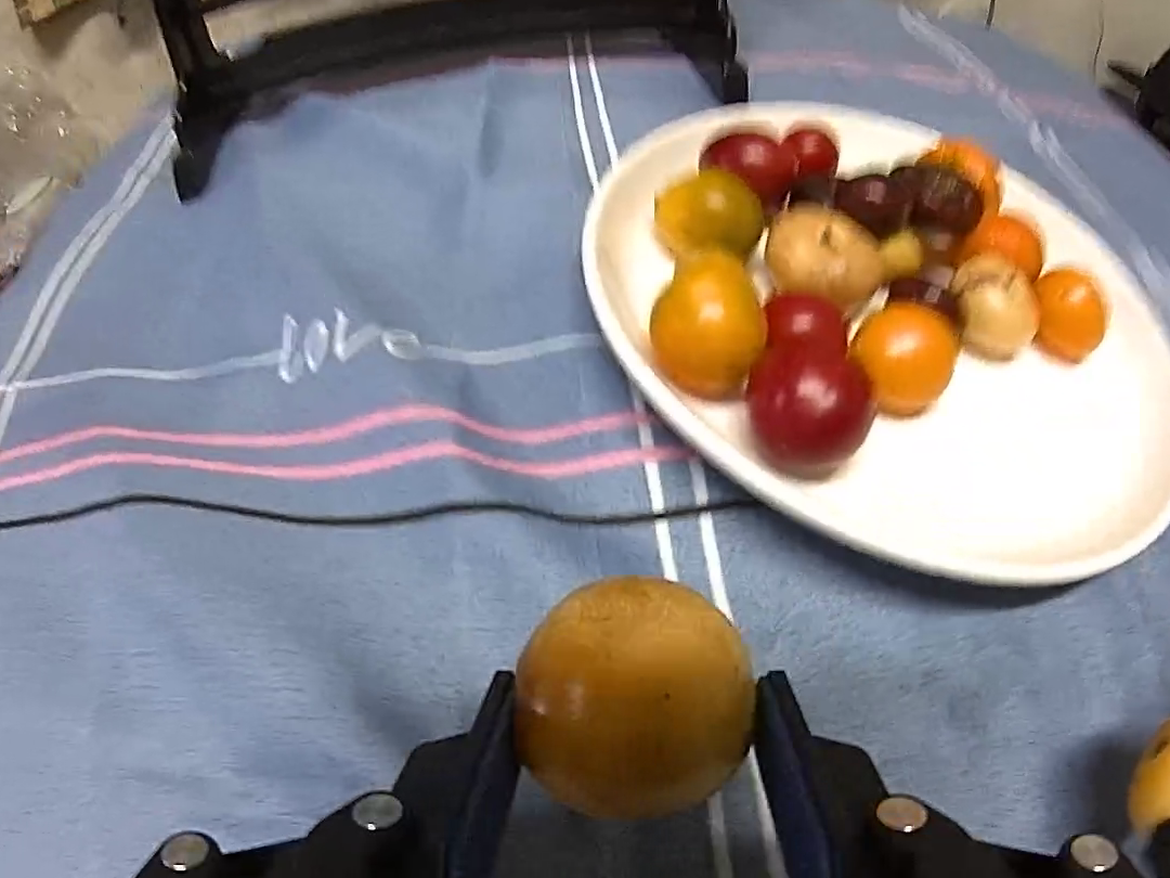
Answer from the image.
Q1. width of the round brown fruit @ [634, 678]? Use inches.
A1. 1.6

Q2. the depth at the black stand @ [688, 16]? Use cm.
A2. 34.8

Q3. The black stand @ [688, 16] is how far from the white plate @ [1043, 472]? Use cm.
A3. 36.0

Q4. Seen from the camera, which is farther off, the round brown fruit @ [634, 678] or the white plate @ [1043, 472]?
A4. white plate

